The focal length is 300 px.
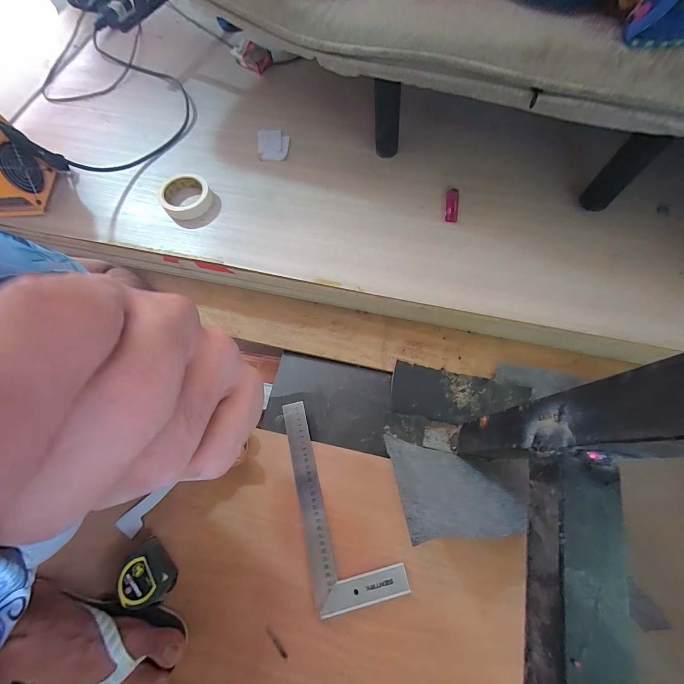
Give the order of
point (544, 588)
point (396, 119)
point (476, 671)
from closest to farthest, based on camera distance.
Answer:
point (544, 588)
point (476, 671)
point (396, 119)

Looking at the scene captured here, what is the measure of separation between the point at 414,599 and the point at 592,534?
11.89 inches

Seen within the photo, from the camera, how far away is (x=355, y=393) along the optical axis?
559 millimetres

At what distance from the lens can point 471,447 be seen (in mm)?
458

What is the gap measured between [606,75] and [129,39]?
1.105 m

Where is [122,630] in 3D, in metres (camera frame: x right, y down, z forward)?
(-0.288, 0.379, 0.393)

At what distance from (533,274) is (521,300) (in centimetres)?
5.7

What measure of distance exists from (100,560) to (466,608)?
0.552 m

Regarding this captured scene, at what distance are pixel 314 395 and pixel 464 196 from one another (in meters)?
0.493

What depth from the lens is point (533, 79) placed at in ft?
1.285

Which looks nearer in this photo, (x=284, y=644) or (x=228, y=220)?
(x=284, y=644)

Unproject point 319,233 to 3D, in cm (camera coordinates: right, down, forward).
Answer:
(-4.5, -21.5, 59.0)

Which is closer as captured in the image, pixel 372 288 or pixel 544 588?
pixel 544 588

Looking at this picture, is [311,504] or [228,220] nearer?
[311,504]

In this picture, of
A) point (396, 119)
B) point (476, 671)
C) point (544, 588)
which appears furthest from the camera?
point (396, 119)

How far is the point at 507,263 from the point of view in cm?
54.4

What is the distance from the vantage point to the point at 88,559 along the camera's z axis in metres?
0.461

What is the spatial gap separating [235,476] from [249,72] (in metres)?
0.966

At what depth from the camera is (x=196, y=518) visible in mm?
474

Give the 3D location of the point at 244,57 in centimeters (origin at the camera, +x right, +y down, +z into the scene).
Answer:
(-24.6, -72.0, 75.5)

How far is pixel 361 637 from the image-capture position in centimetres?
41.5

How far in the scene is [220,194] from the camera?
0.624 m

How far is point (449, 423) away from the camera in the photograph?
0.535m
